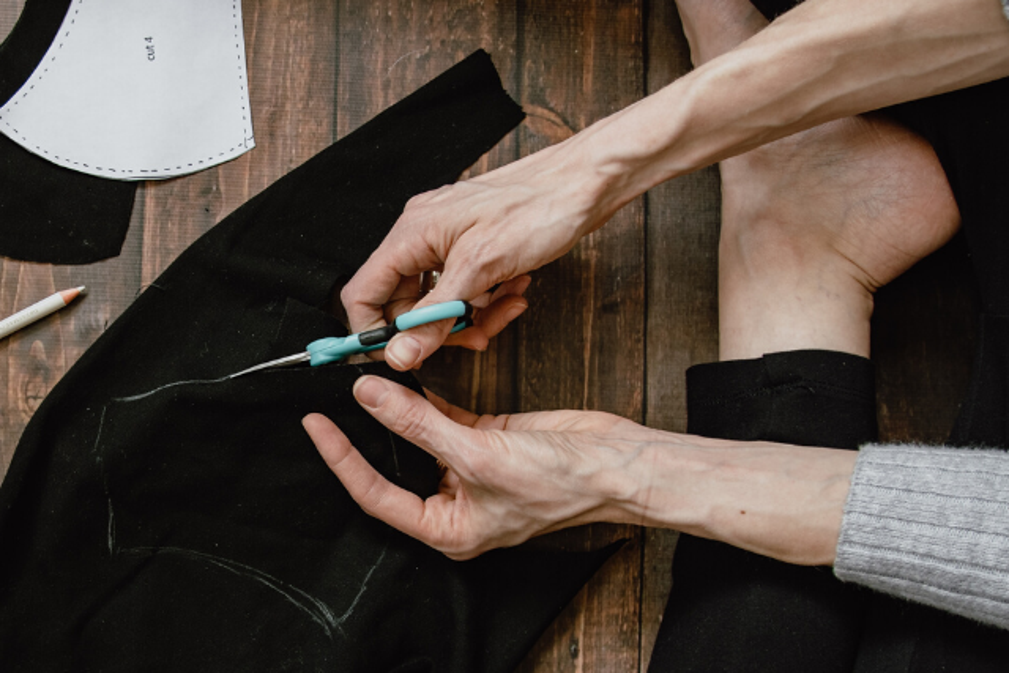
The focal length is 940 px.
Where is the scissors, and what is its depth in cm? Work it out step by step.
Pixel: (371, 336)
Edge pixels: (229, 377), (472, 308)
Apparent size = sqrt((472 - 229)^2 + (377 - 308)^2) = 253 px
Actual size ≈ 12.5 cm
Distance = focal length * actual size / apparent size = 940 * 12.5 / 253 = 46.4 cm
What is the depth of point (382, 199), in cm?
54.6
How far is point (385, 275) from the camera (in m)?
0.481
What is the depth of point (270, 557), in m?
0.504
